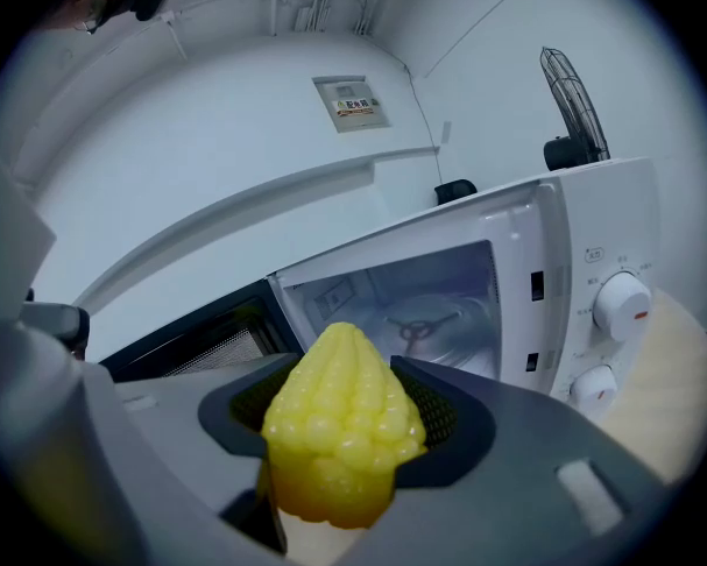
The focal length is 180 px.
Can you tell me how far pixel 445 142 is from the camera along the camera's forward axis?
3.509 feet

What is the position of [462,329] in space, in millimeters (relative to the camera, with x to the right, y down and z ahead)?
(188, 80, 274)

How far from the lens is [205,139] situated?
0.649 meters

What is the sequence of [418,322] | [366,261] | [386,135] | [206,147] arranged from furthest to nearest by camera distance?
[386,135], [206,147], [418,322], [366,261]

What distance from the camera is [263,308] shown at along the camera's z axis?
267mm

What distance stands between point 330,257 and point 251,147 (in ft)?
3.553

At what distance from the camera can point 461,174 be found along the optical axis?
110.5cm

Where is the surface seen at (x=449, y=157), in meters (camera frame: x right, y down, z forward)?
(0.764, -0.975, 1.110)

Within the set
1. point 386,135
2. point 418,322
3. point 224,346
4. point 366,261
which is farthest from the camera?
point 386,135

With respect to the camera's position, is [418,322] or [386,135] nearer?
[418,322]

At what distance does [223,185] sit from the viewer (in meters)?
0.744

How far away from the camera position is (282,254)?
3.389 ft

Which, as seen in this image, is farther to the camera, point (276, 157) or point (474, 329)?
point (276, 157)

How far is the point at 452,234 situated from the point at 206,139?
1.342 m

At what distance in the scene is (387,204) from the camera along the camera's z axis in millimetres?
1133

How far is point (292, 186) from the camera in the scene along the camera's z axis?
3.261 feet

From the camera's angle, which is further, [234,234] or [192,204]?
[234,234]

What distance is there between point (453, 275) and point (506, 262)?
28.3 centimetres

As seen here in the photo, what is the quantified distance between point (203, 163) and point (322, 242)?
876 mm

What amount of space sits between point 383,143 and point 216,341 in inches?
53.53

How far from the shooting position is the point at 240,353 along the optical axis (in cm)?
24.8

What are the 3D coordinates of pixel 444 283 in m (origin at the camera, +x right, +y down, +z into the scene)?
(0.214, 0.003, 0.391)

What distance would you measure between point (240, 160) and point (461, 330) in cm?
121.7
